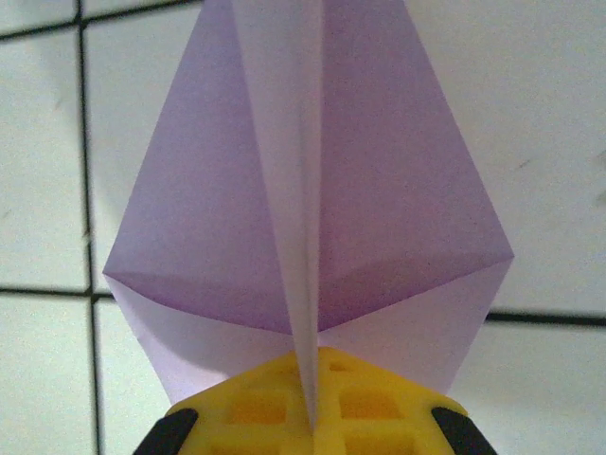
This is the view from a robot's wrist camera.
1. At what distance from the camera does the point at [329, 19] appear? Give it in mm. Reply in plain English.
I'd estimate 105 mm.
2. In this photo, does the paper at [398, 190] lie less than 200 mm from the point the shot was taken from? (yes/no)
Yes.
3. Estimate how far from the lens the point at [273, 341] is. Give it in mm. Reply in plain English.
108 mm, roughly.
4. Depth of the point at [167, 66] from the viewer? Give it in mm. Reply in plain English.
It's 126 mm away.
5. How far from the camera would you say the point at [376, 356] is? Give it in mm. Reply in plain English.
I'd say 103 mm.
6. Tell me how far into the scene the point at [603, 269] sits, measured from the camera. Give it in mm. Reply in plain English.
It's about 94 mm away.
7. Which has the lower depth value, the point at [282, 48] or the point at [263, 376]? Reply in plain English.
Pretty sure it's the point at [263, 376].
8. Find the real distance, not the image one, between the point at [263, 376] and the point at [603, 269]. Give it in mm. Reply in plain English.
Around 88 mm.
